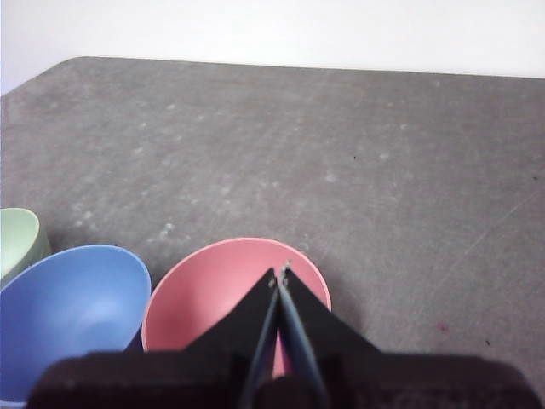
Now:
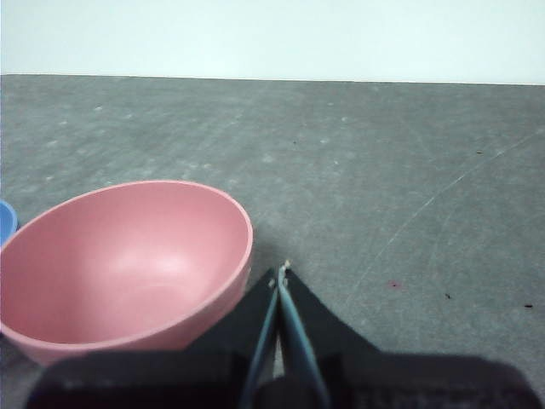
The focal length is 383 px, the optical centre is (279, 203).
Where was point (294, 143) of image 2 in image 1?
[354, 158]
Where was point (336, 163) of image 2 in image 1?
[395, 185]
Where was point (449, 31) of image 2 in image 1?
[519, 25]
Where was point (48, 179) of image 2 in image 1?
[143, 194]
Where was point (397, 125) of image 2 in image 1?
[456, 137]
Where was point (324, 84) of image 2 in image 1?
[383, 76]
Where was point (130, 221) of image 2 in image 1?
[228, 267]
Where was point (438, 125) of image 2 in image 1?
[498, 139]
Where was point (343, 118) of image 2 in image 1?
[402, 126]
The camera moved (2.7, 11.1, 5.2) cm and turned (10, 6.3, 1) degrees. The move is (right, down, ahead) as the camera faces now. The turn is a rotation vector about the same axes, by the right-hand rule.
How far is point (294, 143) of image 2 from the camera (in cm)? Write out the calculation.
In image 1: (354, 158)
Lens distortion: small
Corrected for the turn = (354, 158) rotated by (-10, -6.3, -1) degrees = (310, 224)
Shift in y = 224 − 143 = 81 px
Pixels from centre = 224 − 203 = 21 px
Depth = (focal length × move down − pixels from centre × move ahead) / shift = (383 × 11.1 − 21 × 5.2) / 81 = (4251.3 − 109.2) / 81 = 4142.1 / 81 = 51.1 cm
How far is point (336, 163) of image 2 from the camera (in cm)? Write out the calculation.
In image 1: (395, 185)
Lens distortion: small
Corrected for the turn = (395, 185) rotated by (-10, -6.3, -1) degrees = (351, 250)
Shift in y = 250 − 163 = 87 px
Pixels from centre = 250 − 203 = 47 px
Depth = (focal length × move down − pixels from centre × move ahead) / shift = (383 × 11.1 − 47 × 5.2) / 87 = (4251.3 − 244.4) / 87 = 4006.9 / 87 = 46.1 cm
